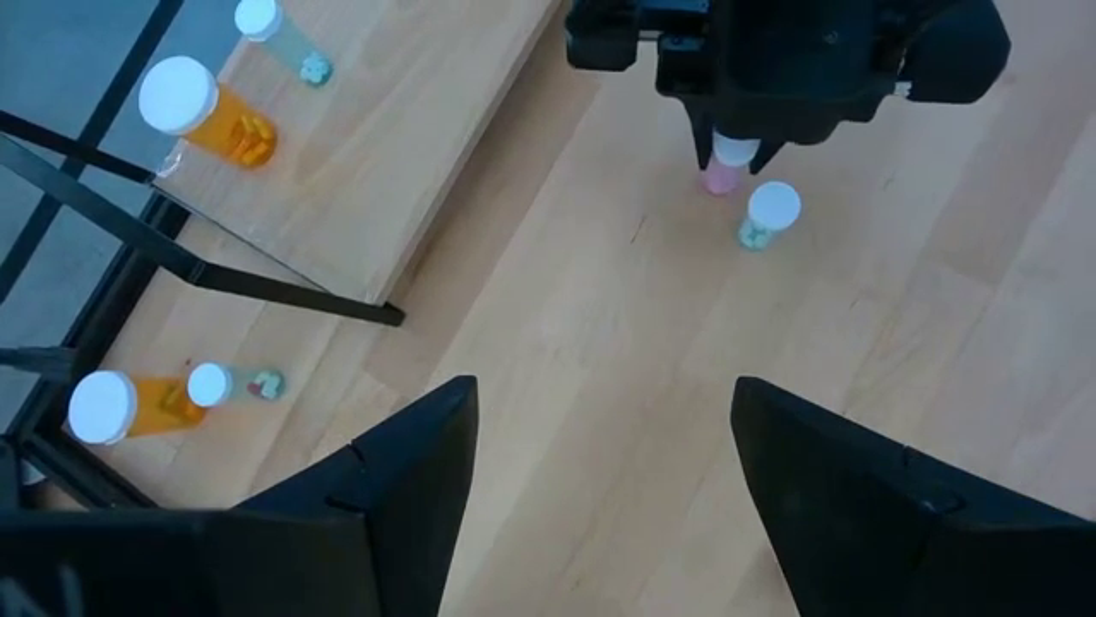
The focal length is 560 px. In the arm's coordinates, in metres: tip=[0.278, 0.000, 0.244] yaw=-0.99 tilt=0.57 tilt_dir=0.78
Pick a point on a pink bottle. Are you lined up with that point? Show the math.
Pink bottle: at (732, 151)
Spot straight below the gripper: (619, 424)
Error right in the picture ≈ 0.066 m
Error up in the picture ≈ 0.146 m
Picture right, in the arm's axes = (cos(yaw), sin(yaw)) = (cos(-0.99), sin(-0.99)) = (0.549, -0.836)
Picture up, in the arm's axes = (-sin(yaw), cos(yaw)) = (0.836, 0.549)
Move = error right · picture right + error up · picture up = 0.066 · (0.549, -0.836) + 0.146 · (0.836, 0.549) = (0.158, 0.025) m
Goal = tip + move = (0.278, 0.000) + (0.158, 0.025) = (0.436, 0.025) m
Length of the move = √(0.158² + 0.025²) = 0.160 m
Lined up (within 0.02 m)? 0.160 ≥ 0.02, so no
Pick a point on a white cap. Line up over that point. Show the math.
White cap: at (105, 395)
Spot straight below the gripper: (619, 424)
Error right in the picture ≈ -0.320 m
Error up in the picture ≈ 0.017 m
Picture right, in the arm's axes = (cos(yaw), sin(yaw)) = (cos(-0.99), sin(-0.99)) = (0.549, -0.836)
Picture up, in the arm's axes = (-sin(yaw), cos(yaw)) = (0.836, 0.549)
Move = error right · picture right + error up · picture up = -0.320 · (0.549, -0.836) + 0.017 · (0.836, 0.549) = (-0.161, 0.277) m
Goal = tip + move = (0.278, 0.000) + (-0.161, 0.277) = (0.117, 0.277) m
Length of the move = √((-0.161)² + 0.277²) = 0.320 m
Lined up to begin with (within 0.02 m)? 0.320 ≥ 0.02, so no
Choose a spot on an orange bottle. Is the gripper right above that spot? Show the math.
Orange bottle: at (192, 108)
Spot straight below the gripper: (619, 424)
Error right in the picture ≈ -0.236 m
Error up in the picture ≈ 0.175 m
Picture right, in the arm's axes = (cos(yaw), sin(yaw)) = (cos(-0.99), sin(-0.99)) = (0.549, -0.836)
Picture up, in the arm's axes = (-sin(yaw), cos(yaw)) = (0.836, 0.549)
Move = error right · picture right + error up · picture up = -0.236 · (0.549, -0.836) + 0.175 · (0.836, 0.549) = (0.017, 0.293) m
Goal = tip + move = (0.278, 0.000) + (0.017, 0.293) = (0.295, 0.293) m
Length of the move = √(0.017² + 0.293²) = 0.293 m
Lined up (within 0.02 m)? 0.293 ≥ 0.02, so no
